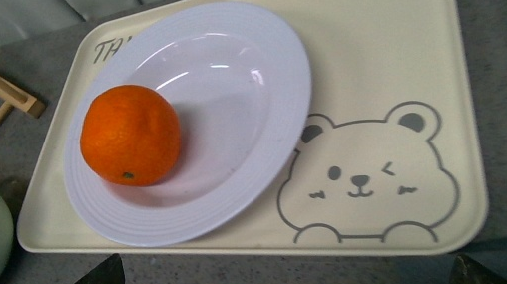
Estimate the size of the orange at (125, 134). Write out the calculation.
True size ≈ 7.2 cm
Opposite edges: (82, 127), (180, 143)
Apparent size = √((180 − 82)² + (143 − 127)²) = 99 px
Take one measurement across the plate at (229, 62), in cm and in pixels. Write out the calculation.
True size ≈ 21.8 cm
Opposite edges: (87, 224), (287, 24)
Apparent size = √((287 − 87)² + (224 − 24)²) = 283 px
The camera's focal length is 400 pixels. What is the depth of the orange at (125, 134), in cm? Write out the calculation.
Depth = focal length × true size ÷ apparent size = 400 × 7.2 ÷ 99 = 29.1 cm
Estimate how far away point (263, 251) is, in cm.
26.2
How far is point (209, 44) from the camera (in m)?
0.36
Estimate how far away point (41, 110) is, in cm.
44.9
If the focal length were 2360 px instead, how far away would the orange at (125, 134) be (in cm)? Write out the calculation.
Depth = focal length × true size ÷ apparent size = 2360 × 7.2 ÷ 99 = 171.6 cm
